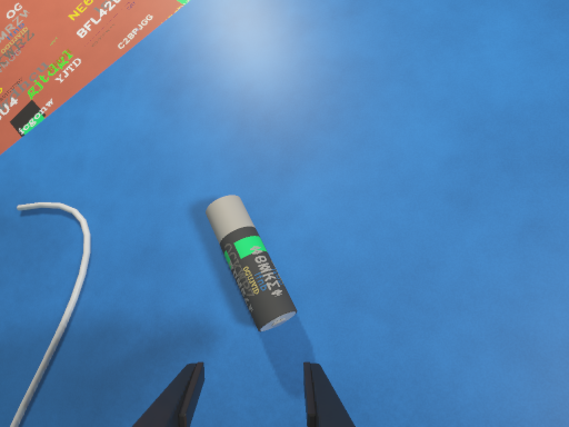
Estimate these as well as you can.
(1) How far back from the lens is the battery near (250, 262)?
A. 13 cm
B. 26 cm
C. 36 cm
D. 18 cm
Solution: D
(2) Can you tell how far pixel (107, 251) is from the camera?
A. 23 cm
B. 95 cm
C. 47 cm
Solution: A
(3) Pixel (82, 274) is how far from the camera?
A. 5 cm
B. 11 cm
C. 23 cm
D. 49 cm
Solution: C
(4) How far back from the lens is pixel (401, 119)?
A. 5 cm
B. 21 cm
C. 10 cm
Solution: B
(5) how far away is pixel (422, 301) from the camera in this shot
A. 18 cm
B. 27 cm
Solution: A
